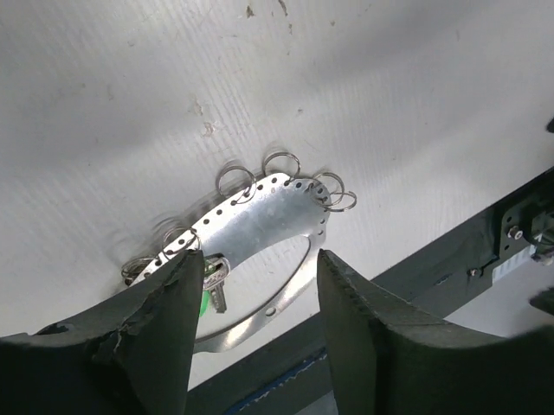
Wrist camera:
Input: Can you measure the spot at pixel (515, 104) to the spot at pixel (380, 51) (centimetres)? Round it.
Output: It's about 15 cm.
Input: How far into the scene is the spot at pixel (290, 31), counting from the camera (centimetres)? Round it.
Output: Around 20 cm.
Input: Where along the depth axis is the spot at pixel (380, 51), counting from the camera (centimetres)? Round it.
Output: The depth is 23 cm.
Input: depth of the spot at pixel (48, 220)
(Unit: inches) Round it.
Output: It's roughly 8 in from the lens.
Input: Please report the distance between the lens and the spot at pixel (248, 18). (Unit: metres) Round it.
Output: The depth is 0.19 m.
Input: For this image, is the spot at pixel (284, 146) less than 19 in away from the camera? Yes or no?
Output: Yes.
